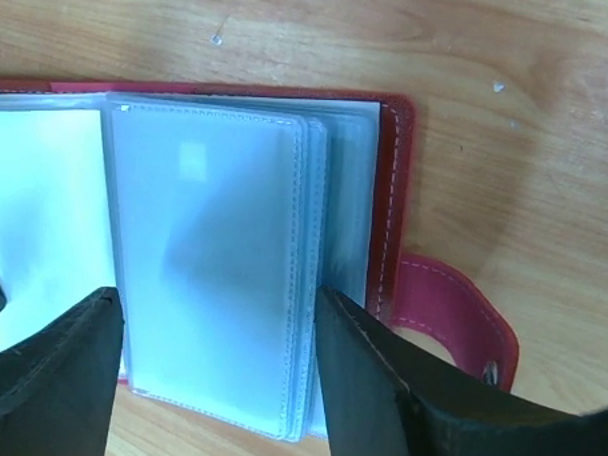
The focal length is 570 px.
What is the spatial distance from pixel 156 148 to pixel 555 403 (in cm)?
12.3

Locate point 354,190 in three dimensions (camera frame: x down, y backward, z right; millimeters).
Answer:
(-9, -143, 12)

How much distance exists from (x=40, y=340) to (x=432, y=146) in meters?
0.099

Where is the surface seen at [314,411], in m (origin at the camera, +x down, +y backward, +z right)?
(0.053, -0.167, 0.002)

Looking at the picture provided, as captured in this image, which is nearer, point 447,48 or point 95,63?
point 447,48

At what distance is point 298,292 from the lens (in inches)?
5.88

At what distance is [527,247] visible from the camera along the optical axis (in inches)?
5.76

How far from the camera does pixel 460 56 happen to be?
0.135m

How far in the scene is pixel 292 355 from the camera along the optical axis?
6.15 inches

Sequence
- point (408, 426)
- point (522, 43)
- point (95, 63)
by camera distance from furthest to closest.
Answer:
point (95, 63), point (522, 43), point (408, 426)

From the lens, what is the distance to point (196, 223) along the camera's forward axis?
150 millimetres

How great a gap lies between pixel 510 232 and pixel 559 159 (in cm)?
2.0

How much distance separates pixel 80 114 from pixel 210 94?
37 mm

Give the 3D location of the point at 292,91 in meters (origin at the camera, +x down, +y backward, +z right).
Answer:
(-0.035, -0.147, -0.003)

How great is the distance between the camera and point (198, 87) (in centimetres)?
15.3

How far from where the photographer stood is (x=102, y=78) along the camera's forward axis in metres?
0.159

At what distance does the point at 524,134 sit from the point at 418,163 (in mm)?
24

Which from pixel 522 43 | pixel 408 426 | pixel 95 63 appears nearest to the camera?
pixel 408 426

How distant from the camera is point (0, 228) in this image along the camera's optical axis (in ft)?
0.567

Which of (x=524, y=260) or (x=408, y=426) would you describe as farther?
(x=524, y=260)

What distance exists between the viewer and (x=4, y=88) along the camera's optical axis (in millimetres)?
168

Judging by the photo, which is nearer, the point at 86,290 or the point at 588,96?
the point at 588,96

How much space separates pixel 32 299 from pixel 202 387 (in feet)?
0.218
